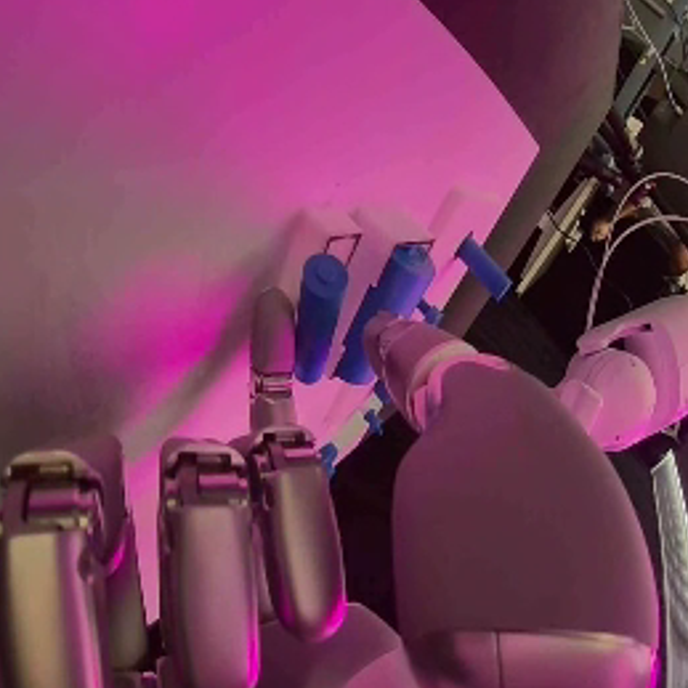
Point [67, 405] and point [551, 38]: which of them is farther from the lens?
Point [551, 38], it's more distant.
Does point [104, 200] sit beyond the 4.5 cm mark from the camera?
yes
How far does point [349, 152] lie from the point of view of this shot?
Estimated at 11.6 cm.
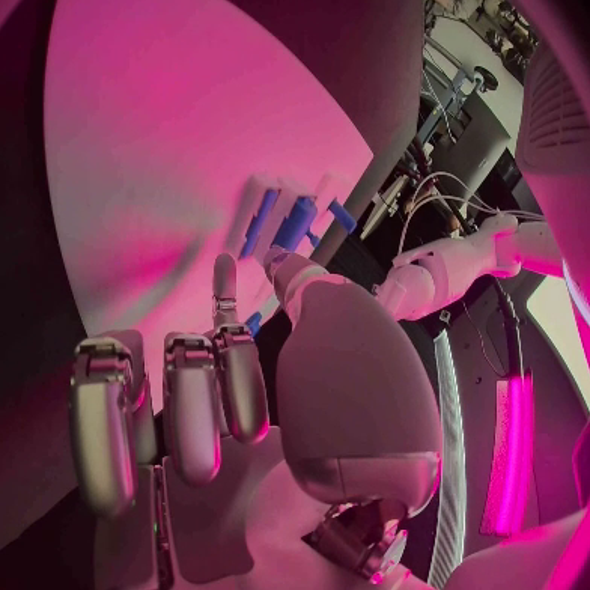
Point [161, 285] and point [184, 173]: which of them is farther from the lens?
Point [161, 285], it's more distant.
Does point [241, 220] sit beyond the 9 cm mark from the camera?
yes
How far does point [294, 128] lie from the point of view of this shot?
Estimated at 12.3 cm.
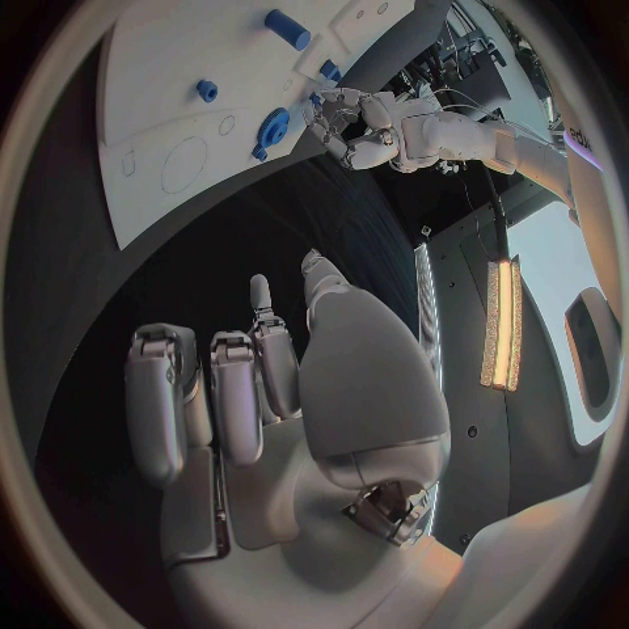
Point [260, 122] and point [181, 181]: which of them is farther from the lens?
Point [260, 122], it's more distant.
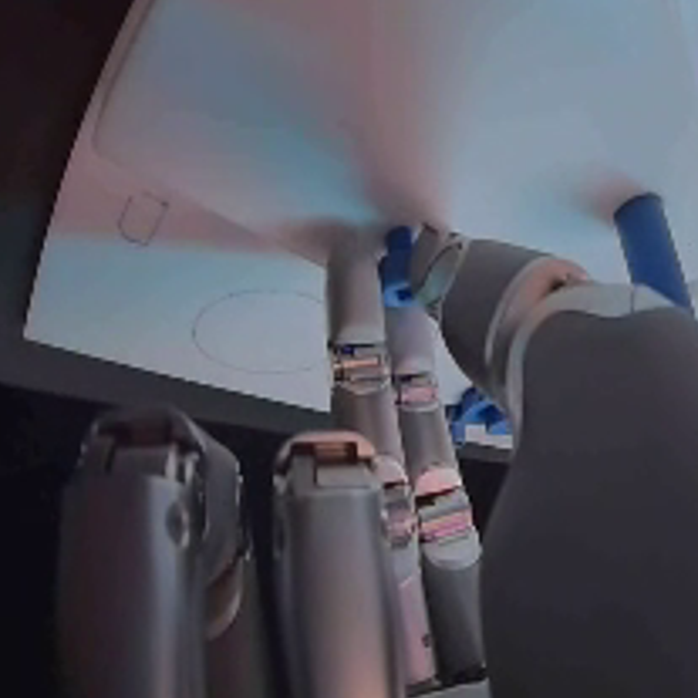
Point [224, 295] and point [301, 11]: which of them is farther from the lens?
Point [224, 295], it's more distant.
